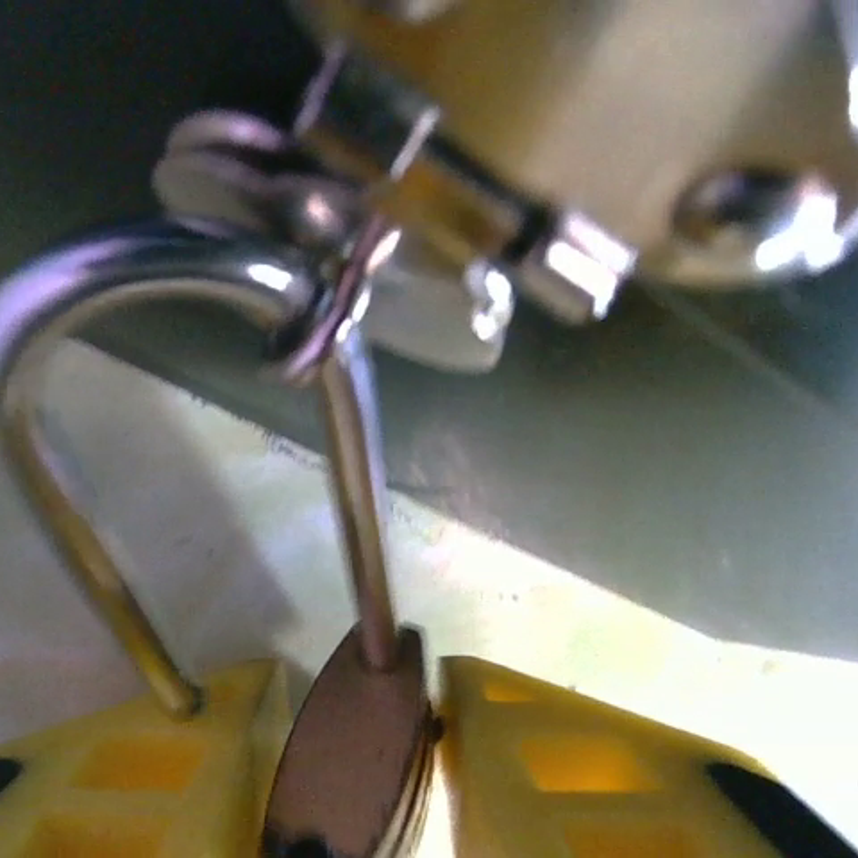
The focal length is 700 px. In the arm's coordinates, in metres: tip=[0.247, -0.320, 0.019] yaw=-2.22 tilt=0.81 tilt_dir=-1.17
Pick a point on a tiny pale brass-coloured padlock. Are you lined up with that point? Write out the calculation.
Tiny pale brass-coloured padlock: pixel (354, 751)
Spot straight below the gripper: (358, 648)
Error right in the picture ≈ -0.008 m
Error up in the picture ≈ -0.008 m
Picture right, in the arm's axes = (cos(yaw), sin(yaw)) = (cos(-2.22), sin(-2.22)) = (-0.605, -0.797)
Picture up, in the arm's axes = (-sin(yaw), cos(yaw)) = (0.797, -0.605)
Move = error right · picture right + error up · picture up = -0.008 · (-0.605, -0.797) + (-0.008) · (0.797, -0.605) = (-0.002, 0.011) m
New position = tip + move = (0.247, -0.320) + (-0.002, 0.011) = (0.245, -0.309) m
Distance to move = √((-0.002)² + 0.011²) = 0.011 m
Lined up (within 0.02 m)? 0.011 < 0.02, so yes
